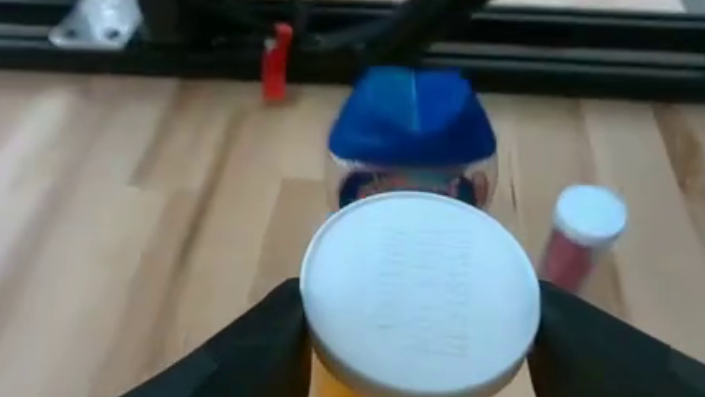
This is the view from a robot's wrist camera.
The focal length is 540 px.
What distance is the point at (211, 194) from the camera at? Round it. roughly 30 cm
What's the distance from my viewpoint to the point at (601, 356)? Round it. roughly 7 cm
The point at (424, 179) is how far from the point at (194, 331)? Round it. roughly 12 cm
Distance from the point at (601, 356) to the point at (234, 10)? Round it. roughly 33 cm
